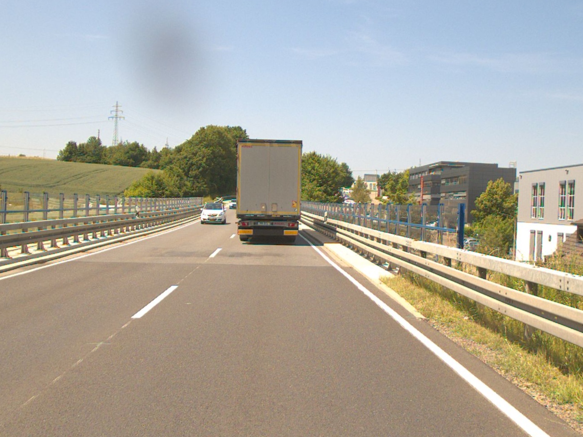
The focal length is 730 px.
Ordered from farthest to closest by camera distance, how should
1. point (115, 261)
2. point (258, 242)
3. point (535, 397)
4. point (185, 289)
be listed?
1. point (258, 242)
2. point (115, 261)
3. point (185, 289)
4. point (535, 397)

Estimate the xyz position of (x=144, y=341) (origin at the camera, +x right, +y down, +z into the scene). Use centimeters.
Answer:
(-166, 133, 828)

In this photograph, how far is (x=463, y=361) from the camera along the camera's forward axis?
7.39m

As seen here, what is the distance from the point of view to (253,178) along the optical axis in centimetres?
2812

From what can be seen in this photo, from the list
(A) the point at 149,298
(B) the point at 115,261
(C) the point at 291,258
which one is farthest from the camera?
(C) the point at 291,258

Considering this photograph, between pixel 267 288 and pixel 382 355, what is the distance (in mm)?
6441

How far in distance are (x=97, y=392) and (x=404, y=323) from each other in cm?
493

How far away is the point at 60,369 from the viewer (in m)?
6.81

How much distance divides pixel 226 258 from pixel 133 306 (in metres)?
10.2

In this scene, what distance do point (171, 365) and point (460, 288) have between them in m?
4.87

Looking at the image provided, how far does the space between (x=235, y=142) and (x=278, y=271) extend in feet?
36.2

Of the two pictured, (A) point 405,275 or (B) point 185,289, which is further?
(A) point 405,275

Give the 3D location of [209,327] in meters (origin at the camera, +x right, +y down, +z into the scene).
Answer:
(-1.05, 1.33, 9.35)

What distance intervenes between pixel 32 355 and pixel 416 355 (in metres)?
3.98

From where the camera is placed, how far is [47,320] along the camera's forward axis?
9.92 meters

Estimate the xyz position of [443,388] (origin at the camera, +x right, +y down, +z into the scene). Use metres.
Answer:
(1.32, 1.41, 6.31)

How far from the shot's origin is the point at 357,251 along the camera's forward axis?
79.7ft

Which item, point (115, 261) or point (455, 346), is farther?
point (115, 261)

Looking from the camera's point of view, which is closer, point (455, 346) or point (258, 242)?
point (455, 346)

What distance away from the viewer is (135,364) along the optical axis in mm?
7120

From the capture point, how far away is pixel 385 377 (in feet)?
21.9

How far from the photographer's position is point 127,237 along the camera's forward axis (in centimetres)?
3106

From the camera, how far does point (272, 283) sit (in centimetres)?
1481
